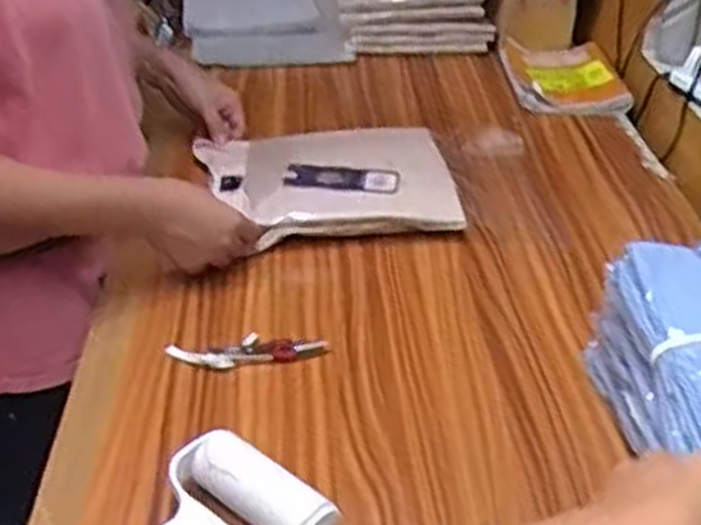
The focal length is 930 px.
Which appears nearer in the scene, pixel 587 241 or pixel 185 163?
pixel 587 241

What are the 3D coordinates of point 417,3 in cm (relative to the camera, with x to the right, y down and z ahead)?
(9.7, -37.7, 135.5)

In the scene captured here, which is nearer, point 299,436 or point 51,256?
point 299,436

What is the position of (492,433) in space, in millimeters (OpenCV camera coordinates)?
(108, 130, 708)

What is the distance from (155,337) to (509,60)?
0.77 metres

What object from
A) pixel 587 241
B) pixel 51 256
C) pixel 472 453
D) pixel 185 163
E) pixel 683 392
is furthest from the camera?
pixel 185 163

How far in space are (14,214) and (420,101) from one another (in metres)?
0.63

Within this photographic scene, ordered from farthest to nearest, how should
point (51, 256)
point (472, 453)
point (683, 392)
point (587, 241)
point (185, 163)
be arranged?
point (185, 163) → point (587, 241) → point (51, 256) → point (472, 453) → point (683, 392)

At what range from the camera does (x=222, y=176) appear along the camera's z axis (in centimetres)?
100.4

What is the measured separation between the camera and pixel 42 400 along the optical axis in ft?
2.86

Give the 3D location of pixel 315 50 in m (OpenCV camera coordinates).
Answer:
(-0.053, -0.324, 1.423)

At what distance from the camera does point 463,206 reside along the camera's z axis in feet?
3.25

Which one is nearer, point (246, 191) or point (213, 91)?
point (246, 191)

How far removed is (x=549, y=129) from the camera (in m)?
1.19

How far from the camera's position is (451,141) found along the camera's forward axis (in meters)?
1.12

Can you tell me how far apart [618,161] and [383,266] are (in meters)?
0.37

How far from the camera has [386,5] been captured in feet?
4.44

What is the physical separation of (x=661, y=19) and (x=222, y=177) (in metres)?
0.59

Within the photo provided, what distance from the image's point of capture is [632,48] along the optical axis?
124.9 centimetres

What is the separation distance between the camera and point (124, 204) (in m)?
0.79

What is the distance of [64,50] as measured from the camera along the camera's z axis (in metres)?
0.73

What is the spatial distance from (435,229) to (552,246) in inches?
4.73

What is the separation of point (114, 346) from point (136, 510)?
19.1 cm
